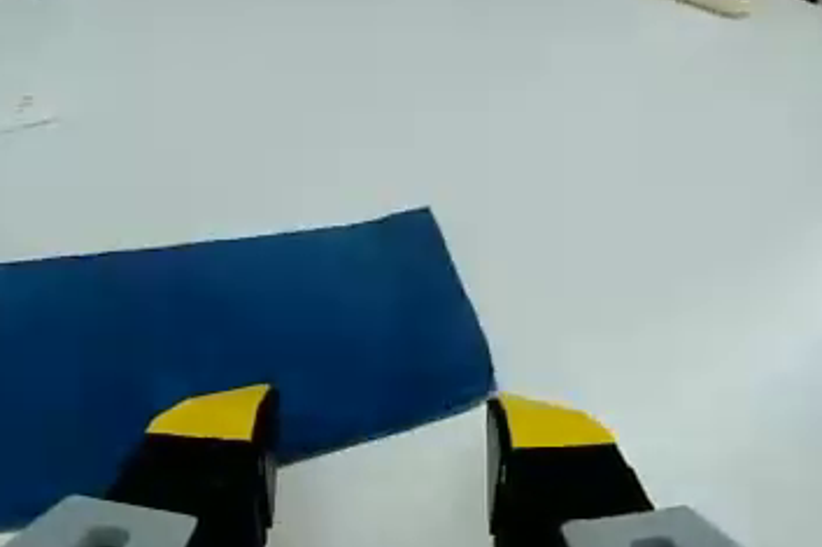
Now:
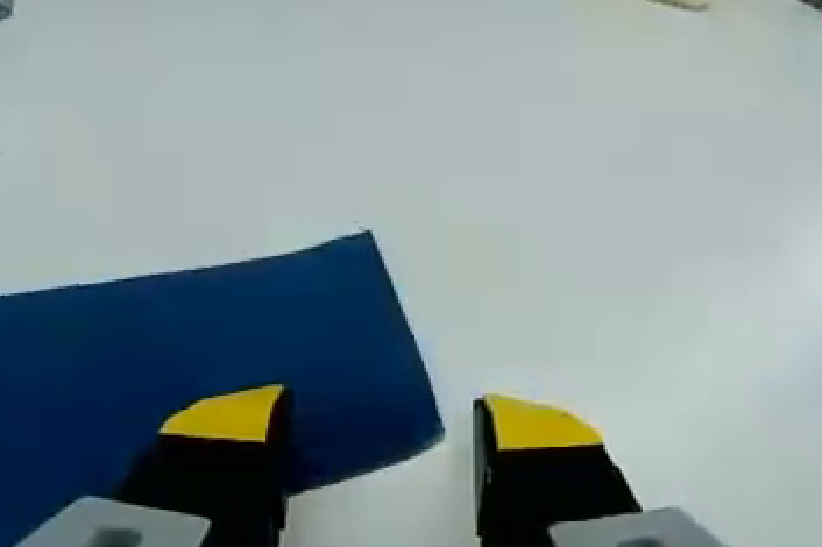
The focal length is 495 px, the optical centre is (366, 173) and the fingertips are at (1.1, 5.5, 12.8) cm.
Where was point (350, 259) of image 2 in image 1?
[409, 231]
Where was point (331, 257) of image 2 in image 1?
[390, 229]
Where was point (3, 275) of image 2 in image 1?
[51, 238]
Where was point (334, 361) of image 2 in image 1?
[377, 329]
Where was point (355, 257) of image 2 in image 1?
[413, 229]
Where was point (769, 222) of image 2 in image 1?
[792, 229]
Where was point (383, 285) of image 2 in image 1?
[441, 256]
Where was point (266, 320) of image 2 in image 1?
[315, 286]
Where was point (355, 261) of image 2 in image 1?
[413, 234]
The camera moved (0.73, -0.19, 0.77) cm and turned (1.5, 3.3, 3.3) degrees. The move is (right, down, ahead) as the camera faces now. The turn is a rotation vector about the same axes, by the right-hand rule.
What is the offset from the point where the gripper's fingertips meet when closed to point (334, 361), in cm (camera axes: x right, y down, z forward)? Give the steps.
In image 1: (377, 329)
Lens distortion: too large to triangulate
Estimated depth ≈ 14.5 cm
Right of the camera ≈ -1.0 cm
Down from the camera ≈ 5.8 cm
Offset = (right, down, depth) - fingertips = (-1.0, 5.8, 14.5) - (1.1, 5.5, 12.8) = (-2.1, 0.3, 1.7) cm
If I closed now, would that point be between the fingertips? no
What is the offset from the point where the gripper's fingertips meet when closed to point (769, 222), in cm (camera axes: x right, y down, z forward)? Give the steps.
In image 1: (792, 229)
Lens distortion: too large to triangulate
Estimated depth ≈ 19.8 cm
Right of the camera ≈ 21.5 cm
Down from the camera ≈ 2.6 cm
Offset = (right, down, depth) - fingertips = (21.5, 2.6, 19.8) - (1.1, 5.5, 12.8) = (20.4, -2.9, 7.0) cm
If I closed now, would that point be between the fingertips? no
